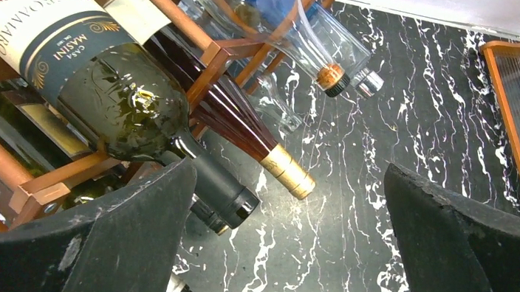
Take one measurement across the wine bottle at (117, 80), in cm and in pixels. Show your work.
Actual size ~ 6.9 cm
Edge pixels: (73, 126), (145, 52)
Apparent size = sqrt((145 - 73)**2 + (126 - 52)**2) = 103 px
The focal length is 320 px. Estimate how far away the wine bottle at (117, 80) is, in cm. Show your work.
Depth = focal length * actual size / apparent size = 320 * 6.9 / 103 = 21.4 cm
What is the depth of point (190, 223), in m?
0.422
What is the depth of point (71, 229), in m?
0.069
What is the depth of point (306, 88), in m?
0.538
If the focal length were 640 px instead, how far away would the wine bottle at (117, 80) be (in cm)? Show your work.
Depth = focal length * actual size / apparent size = 640 * 6.9 / 103 = 42.9 cm
